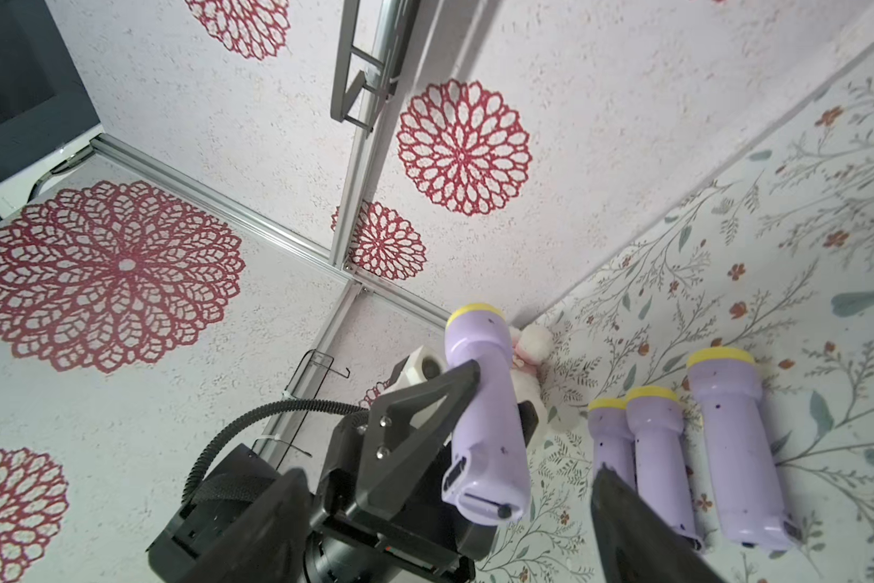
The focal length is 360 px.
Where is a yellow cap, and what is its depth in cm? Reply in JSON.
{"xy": [712, 353], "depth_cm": 28.3}
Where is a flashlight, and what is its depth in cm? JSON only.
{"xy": [488, 473], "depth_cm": 14.9}
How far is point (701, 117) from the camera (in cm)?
42.5
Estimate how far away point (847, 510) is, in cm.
20.9
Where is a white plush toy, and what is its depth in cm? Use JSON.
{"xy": [534, 339], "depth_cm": 57.9}
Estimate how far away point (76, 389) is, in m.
0.56
